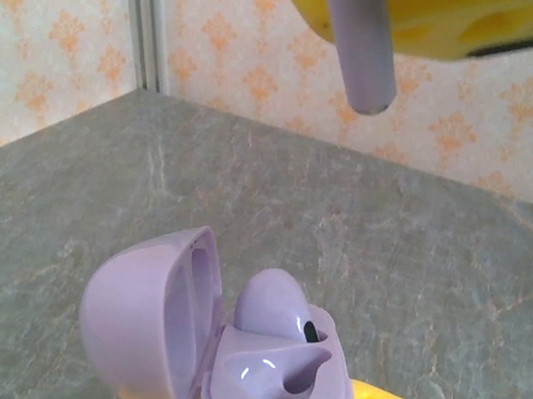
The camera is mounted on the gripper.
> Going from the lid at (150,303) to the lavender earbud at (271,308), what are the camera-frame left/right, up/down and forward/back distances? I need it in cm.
right 1.4cm; down 0.4cm; forward 2.2cm
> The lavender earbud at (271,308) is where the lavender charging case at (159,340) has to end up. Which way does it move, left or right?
right
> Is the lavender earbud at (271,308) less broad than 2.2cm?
yes
